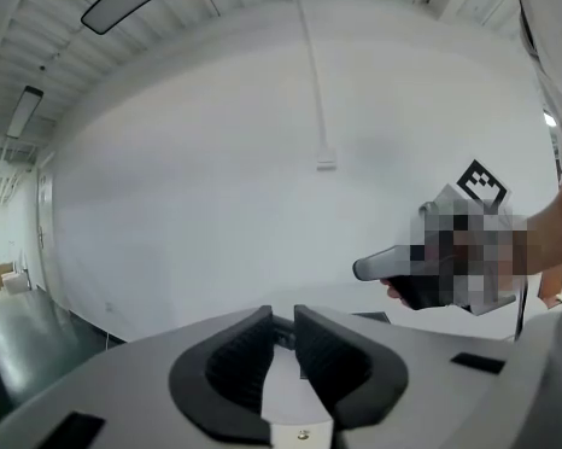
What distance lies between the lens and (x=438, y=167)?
2.320 feet

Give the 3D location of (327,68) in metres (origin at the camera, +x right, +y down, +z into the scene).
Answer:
(0.244, -0.814, 0.753)

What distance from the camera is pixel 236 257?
90.5cm

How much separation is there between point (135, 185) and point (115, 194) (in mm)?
255

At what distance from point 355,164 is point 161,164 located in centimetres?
108.4

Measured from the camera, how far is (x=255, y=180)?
86.0 centimetres

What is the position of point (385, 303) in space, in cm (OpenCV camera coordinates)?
(51.9, 39.7, 79.9)

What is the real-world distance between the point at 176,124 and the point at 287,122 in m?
0.673

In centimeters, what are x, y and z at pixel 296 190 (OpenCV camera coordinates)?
(7.0, -16.0, 83.2)

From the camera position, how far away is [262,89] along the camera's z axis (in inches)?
32.21

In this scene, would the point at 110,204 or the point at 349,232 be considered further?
the point at 110,204

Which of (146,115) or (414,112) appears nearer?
(414,112)

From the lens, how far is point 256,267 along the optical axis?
2.926 feet

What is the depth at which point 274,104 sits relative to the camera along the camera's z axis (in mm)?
815

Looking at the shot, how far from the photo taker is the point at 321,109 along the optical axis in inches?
30.73

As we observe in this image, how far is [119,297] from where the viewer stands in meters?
1.110

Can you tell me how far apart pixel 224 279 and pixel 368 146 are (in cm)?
97.9

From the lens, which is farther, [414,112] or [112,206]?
[112,206]

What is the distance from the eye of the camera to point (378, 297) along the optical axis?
804 mm

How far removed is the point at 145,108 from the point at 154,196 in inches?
26.00

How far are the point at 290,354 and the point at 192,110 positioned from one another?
1232mm
